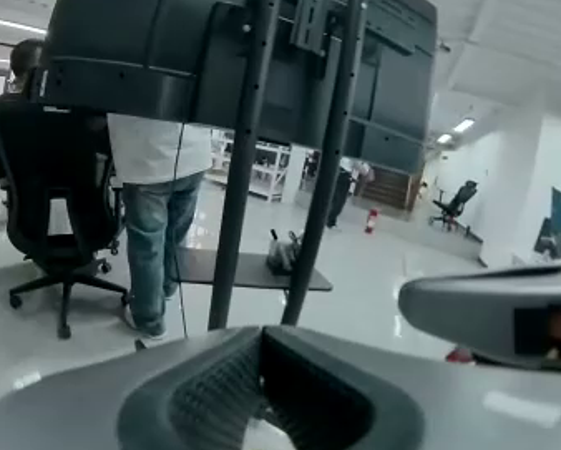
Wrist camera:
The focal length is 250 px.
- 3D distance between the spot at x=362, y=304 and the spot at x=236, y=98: 182 centimetres.
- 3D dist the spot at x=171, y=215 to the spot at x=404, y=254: 315 centimetres.
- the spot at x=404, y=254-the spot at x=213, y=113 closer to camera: The spot at x=213, y=113.
